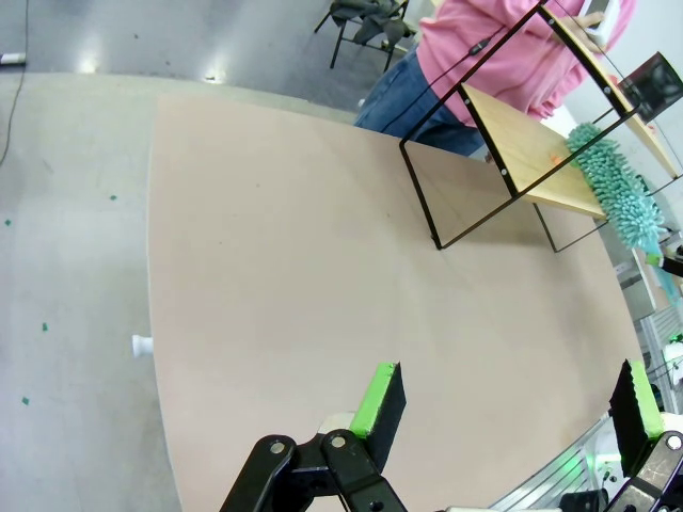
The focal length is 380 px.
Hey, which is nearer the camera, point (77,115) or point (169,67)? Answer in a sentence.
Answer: Between point (77,115) and point (169,67), the one closer to the camera is point (77,115).
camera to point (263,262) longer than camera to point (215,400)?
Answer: yes
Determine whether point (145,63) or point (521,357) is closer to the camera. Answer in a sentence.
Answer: Depth-wise, of point (145,63) and point (521,357), the nearer is point (521,357).
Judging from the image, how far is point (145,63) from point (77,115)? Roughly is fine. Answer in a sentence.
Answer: The actual distance between point (145,63) and point (77,115) is close to 0.5 metres.
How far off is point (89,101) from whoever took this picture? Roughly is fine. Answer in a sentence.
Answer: The depth at point (89,101) is 1.3 metres.
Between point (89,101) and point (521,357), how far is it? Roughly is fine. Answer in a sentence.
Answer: From point (521,357) to point (89,101) it is 1.8 metres.
